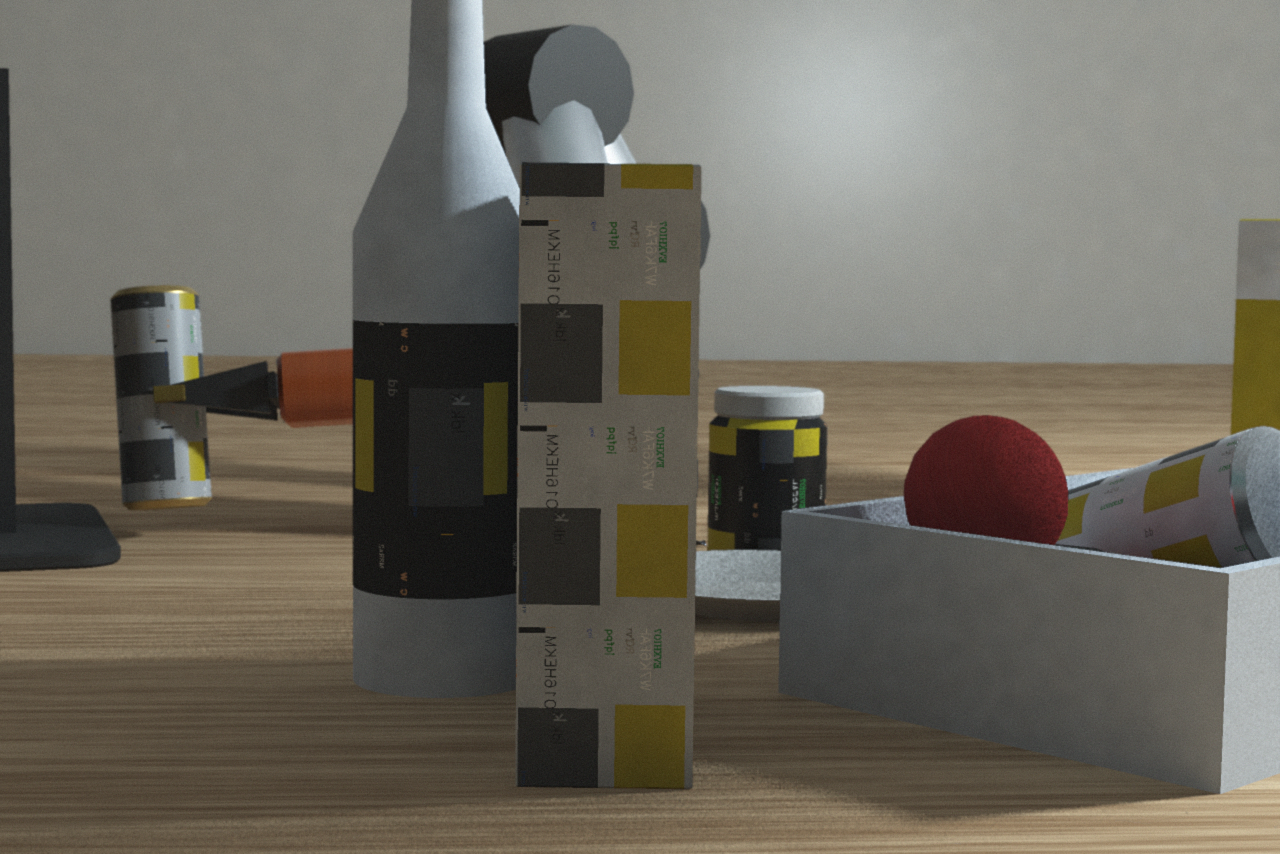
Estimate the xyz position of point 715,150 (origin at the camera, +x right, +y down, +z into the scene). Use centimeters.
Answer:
(12.6, -46.1, 326.0)

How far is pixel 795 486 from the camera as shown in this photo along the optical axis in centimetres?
109.5

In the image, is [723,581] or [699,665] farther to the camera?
[723,581]

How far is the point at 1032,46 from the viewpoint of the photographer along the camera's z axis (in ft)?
10.77

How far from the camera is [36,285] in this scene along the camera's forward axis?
319.8 centimetres

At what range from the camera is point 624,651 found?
65.0cm

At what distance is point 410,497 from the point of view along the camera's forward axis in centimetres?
77.8

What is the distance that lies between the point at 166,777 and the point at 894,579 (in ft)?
0.92

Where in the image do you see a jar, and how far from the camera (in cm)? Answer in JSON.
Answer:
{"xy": [763, 463], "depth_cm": 109.1}

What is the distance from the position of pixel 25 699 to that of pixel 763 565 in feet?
1.39

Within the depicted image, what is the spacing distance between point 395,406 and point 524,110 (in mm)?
557

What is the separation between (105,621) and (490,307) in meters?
0.29

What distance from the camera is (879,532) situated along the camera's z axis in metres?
0.76

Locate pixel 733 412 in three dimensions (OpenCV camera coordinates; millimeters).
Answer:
(53, -8, 1100)

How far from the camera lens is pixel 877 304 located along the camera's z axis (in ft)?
10.84

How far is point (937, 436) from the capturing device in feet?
2.58

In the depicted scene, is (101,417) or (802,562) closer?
(802,562)

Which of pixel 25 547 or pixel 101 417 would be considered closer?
pixel 25 547
